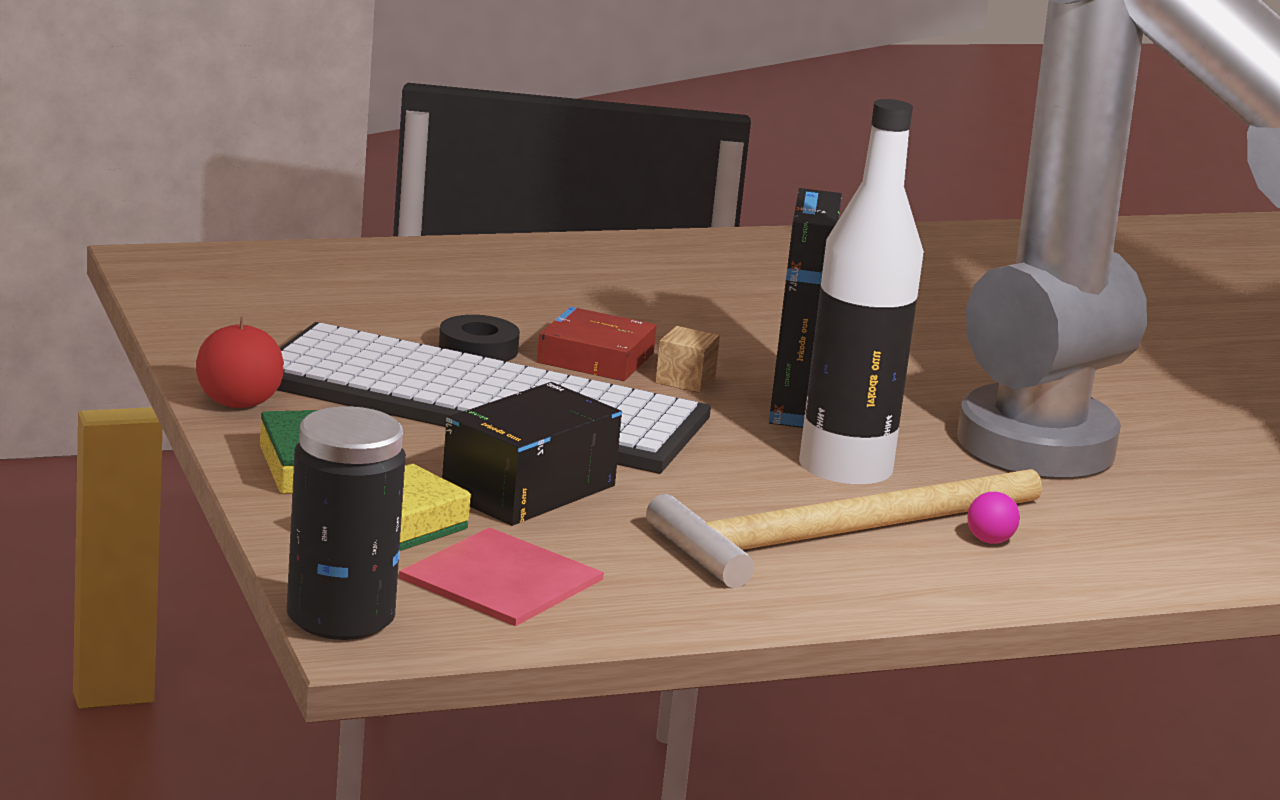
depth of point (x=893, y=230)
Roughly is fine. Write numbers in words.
Seven feet

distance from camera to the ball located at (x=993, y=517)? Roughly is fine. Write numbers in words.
Seven feet

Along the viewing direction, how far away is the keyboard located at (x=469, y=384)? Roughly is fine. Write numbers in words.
Seven feet

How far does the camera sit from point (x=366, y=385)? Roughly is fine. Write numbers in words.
Seven feet

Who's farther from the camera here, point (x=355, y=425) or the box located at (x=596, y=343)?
The box located at (x=596, y=343)

